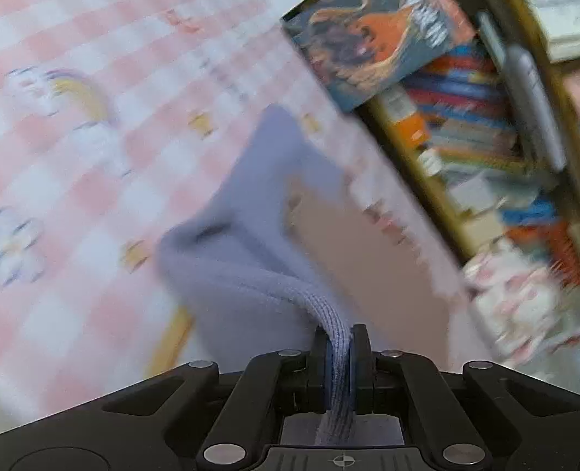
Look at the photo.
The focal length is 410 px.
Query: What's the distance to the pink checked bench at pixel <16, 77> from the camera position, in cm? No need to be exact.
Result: Depth: 20 centimetres.
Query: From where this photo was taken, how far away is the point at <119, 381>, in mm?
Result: Close to 188 millimetres.
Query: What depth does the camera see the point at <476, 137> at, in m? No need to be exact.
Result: 0.68 metres from the camera.
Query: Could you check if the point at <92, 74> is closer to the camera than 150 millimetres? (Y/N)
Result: N
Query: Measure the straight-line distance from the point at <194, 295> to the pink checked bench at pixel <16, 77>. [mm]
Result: Around 177 millimetres.
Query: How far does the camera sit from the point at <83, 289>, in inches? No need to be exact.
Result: Depth: 8 inches.
